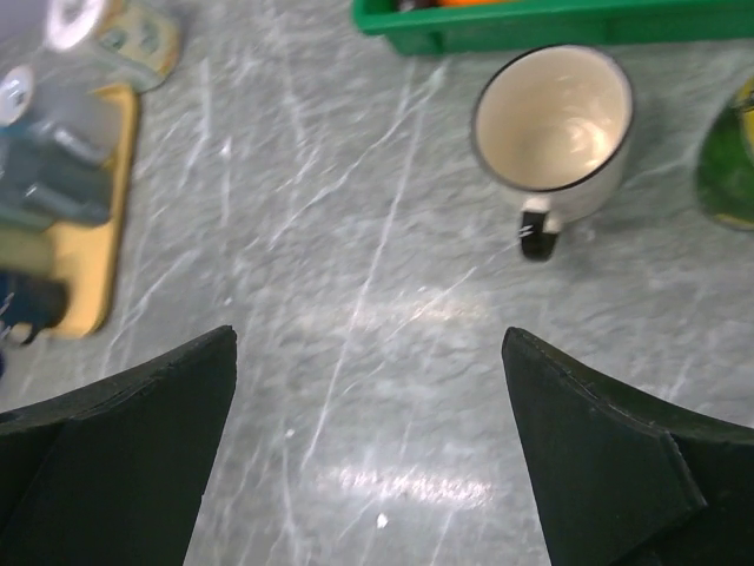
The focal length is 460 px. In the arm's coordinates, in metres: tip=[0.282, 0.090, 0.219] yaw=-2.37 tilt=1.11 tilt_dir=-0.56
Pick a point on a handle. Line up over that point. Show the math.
Handle: at (537, 236)
Where the gripper would land: (509, 352)
Offset right in the picture ≈ 0.035 m
Offset up in the picture ≈ 0.065 m
Picture right, in the arm's axes = (cos(yaw), sin(yaw)) = (cos(-2.37), sin(-2.37)) = (-0.717, -0.697)
Picture up, in the arm's axes = (-sin(yaw), cos(yaw)) = (0.697, -0.717)
Move = offset right × picture right + offset up × picture up = 0.035 × (-0.717, -0.697) + 0.065 × (0.697, -0.717) = (0.020, -0.071) m
New position = tip + move = (0.282, 0.090) + (0.020, -0.071) = (0.302, 0.019) m
Distance to move = √(0.020² + (-0.071)²) = 0.074 m
Lined up to begin with (within 0.02 m)? 0.074 ≥ 0.02, so no
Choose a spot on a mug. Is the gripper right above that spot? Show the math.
Mug: at (554, 114)
Where the gripper would land: (509, 352)
Offset right in the picture ≈ 0.044 m
Offset up in the picture ≈ 0.169 m
Picture right, in the arm's axes = (cos(yaw), sin(yaw)) = (cos(-2.37), sin(-2.37)) = (-0.717, -0.697)
Picture up, in the arm's axes = (-sin(yaw), cos(yaw)) = (0.697, -0.717)
Move = offset right × picture right + offset up × picture up = 0.044 × (-0.717, -0.697) + 0.169 × (0.697, -0.717) = (0.086, -0.152) m
New position = tip + move = (0.282, 0.090) + (0.086, -0.152) = (0.368, -0.062) m
Distance to move = √(0.086² + (-0.152)²) = 0.175 m
Lined up (within 0.02 m)? 0.175 ≥ 0.02, so no
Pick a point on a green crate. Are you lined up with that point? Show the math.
Green crate: at (520, 24)
Where the gripper would land: (509, 352)
Offset right in the picture ≈ 0.029 m
Offset up in the picture ≈ 0.228 m
Picture right, in the arm's axes = (cos(yaw), sin(yaw)) = (cos(-2.37), sin(-2.37)) = (-0.717, -0.697)
Picture up, in the arm's axes = (-sin(yaw), cos(yaw)) = (0.697, -0.717)
Move = offset right × picture right + offset up × picture up = 0.029 × (-0.717, -0.697) + 0.228 × (0.697, -0.717) = (0.138, -0.184) m
New position = tip + move = (0.282, 0.090) + (0.138, -0.184) = (0.420, -0.094) m
Distance to move = √(0.138² + (-0.184)²) = 0.230 m
Lined up (within 0.02 m)? 0.230 ≥ 0.02, so no
